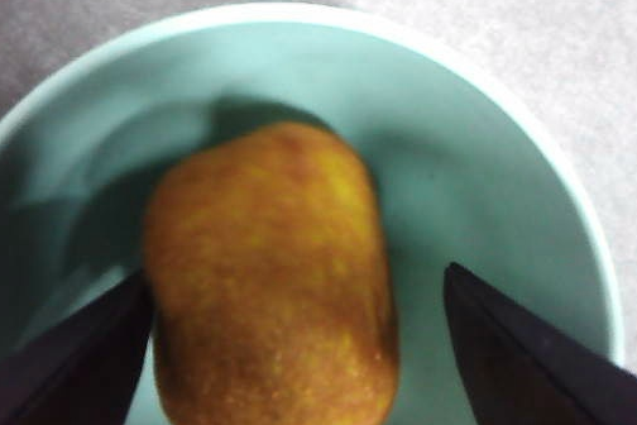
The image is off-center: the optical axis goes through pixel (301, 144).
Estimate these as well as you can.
Question: What is the vector from the point where the gripper's fingertips close together to the small brown oval fruit? Camera axes: x right, y down, z forward. Unit: centimetres.
Answer: (-0.5, 0.5, -2.4)

